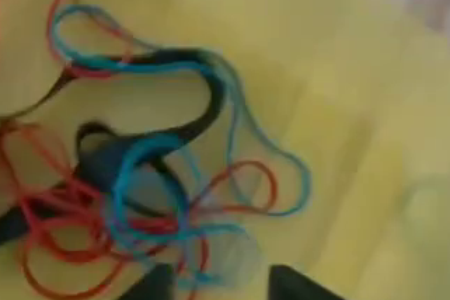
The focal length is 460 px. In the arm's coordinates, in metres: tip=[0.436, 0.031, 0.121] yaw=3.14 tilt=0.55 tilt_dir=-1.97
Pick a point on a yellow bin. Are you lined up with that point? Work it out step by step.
Yellow bin: pixel (422, 145)
Spot straight below the gripper: (153, 281)
Offset right in the image ≈ 0.144 m
Offset up in the image ≈ 0.070 m
Image right, in the arm's axes = (cos(yaw), sin(yaw)) = (cos(3.14), sin(3.14)) = (-1.000, 0.002)
Image up, in the arm's axes = (-sin(yaw), cos(yaw)) = (-0.002, -1.000)
Move = offset right × image right + offset up × image up = 0.144 × (-1.000, 0.002) + 0.070 × (-0.002, -1.000) = (-0.144, -0.070) m
New position = tip + move = (0.436, 0.031) + (-0.144, -0.070) = (0.292, -0.039) m
Length of the move = √((-0.144)² + (-0.070)²) = 0.160 m
Lined up (within 0.02 m)? 0.160 ≥ 0.02, so no
